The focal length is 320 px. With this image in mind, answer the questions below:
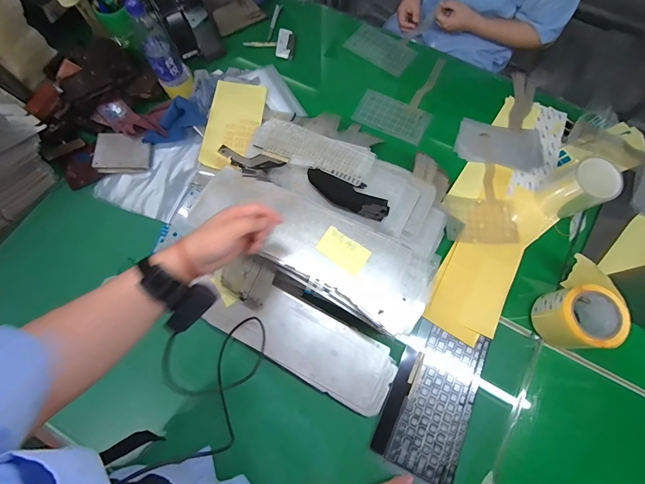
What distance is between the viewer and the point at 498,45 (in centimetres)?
105.1

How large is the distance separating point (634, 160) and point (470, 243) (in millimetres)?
484

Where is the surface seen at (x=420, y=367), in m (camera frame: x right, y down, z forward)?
(0.196, 0.251, 0.640)

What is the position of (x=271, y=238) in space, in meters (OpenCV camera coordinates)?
(-0.088, -0.005, 0.555)

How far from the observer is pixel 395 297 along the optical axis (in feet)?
1.79

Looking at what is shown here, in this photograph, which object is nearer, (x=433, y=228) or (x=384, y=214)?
(x=384, y=214)

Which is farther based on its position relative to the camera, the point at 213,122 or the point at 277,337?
the point at 213,122

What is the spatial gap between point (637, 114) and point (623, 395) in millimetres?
1538

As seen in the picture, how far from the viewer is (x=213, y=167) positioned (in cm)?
74.2

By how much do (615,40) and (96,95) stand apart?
7.910 ft

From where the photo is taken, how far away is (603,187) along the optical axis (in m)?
0.63

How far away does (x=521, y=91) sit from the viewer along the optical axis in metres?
0.85

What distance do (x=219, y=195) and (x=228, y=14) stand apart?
0.59m

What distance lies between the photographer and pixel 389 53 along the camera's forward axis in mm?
894

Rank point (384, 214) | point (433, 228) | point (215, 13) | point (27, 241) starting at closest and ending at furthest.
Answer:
point (384, 214) → point (433, 228) → point (27, 241) → point (215, 13)

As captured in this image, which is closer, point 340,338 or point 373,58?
point 340,338

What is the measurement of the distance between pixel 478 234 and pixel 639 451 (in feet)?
2.03

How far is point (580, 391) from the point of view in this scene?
0.90m

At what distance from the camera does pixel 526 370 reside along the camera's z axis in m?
0.64

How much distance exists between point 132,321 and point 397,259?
40.3 centimetres

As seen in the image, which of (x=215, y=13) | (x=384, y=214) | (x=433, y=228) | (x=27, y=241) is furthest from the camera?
(x=215, y=13)

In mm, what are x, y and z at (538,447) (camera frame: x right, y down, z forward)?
(632, 601, 938)

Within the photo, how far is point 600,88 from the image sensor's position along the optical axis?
173.6 centimetres
